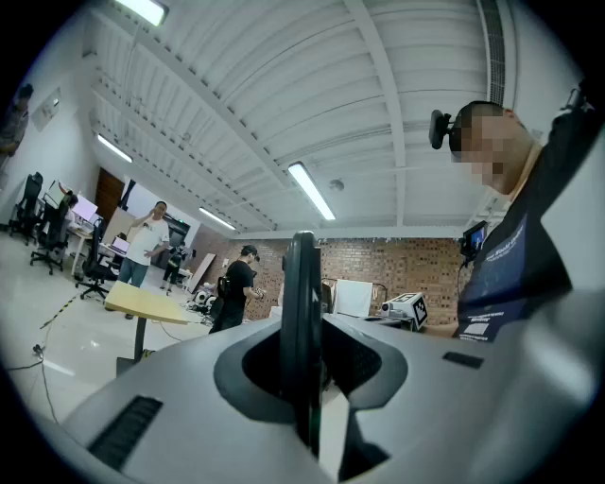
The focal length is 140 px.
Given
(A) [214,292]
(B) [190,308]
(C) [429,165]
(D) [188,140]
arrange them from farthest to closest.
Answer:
(A) [214,292] > (B) [190,308] > (D) [188,140] > (C) [429,165]

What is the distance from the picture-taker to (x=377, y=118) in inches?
45.09

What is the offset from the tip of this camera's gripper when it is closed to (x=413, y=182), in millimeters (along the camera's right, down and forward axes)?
(1561, -940, 1593)

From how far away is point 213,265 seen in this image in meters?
5.123

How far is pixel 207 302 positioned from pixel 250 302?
1683 millimetres

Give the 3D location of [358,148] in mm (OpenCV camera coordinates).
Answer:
(671, -1203, 1559)

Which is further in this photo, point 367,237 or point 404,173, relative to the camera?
point 367,237

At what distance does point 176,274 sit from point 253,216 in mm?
2969

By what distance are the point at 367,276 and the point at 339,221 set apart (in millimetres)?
1340

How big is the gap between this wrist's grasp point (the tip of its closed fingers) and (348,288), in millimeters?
2058

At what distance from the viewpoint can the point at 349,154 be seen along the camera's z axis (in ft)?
5.501

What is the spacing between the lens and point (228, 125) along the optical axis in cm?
132.5

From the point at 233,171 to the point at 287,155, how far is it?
1238 millimetres

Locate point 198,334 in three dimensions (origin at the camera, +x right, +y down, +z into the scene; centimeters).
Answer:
(-183.0, 155.7, 187.3)

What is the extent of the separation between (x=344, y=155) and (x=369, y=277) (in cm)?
194.3

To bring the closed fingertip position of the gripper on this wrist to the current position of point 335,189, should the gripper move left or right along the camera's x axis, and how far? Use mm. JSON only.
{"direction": "right", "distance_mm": 370}

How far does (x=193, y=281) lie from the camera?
4.662m

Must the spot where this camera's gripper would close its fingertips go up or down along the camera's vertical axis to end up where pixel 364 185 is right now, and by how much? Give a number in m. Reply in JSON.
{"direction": "up", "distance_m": 0.975}

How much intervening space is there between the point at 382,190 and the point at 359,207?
1.943 feet

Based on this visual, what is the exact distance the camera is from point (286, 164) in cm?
205.2

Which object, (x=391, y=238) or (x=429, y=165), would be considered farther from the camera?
(x=391, y=238)

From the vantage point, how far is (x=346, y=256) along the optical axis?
104.98 inches

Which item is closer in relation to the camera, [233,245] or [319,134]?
[319,134]

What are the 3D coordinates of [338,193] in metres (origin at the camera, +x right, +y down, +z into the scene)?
(0.582, -0.885, 2.399)

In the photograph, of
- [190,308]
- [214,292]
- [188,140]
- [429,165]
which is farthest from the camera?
[214,292]

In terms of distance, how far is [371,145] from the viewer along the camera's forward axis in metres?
1.463

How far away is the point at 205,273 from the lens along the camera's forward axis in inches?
204.43
